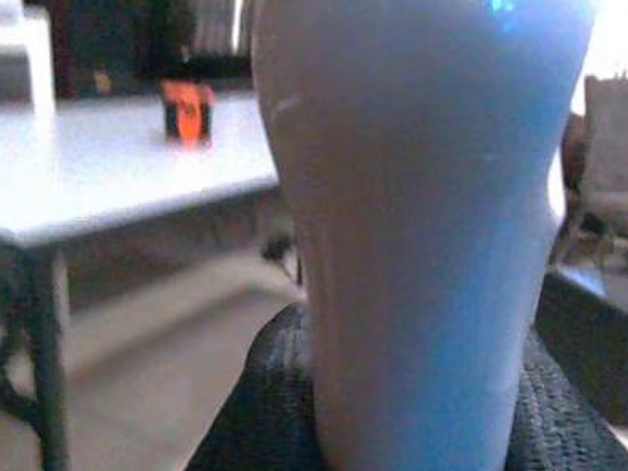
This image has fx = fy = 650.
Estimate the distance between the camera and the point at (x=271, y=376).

7.1 cm.

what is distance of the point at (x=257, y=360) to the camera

7.8 cm or so.

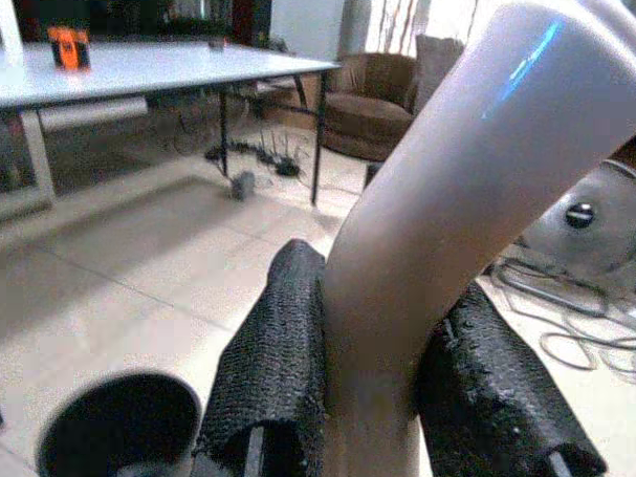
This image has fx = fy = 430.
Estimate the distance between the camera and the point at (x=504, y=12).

6.0 cm.

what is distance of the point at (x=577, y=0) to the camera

5.6 cm or so.

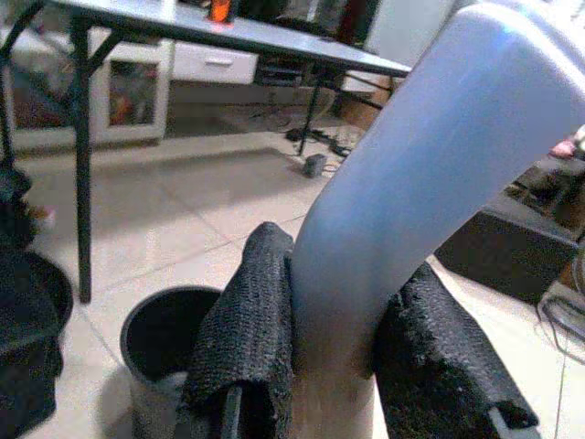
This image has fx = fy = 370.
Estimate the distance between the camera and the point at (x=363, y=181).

6.1 cm.

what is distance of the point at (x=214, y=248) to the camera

119.9 cm or so.

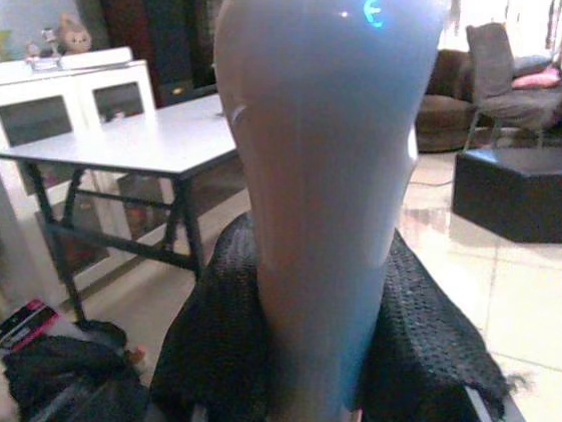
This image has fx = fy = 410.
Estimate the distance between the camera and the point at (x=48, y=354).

86.2 cm.

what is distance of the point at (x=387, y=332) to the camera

6.2 cm or so.

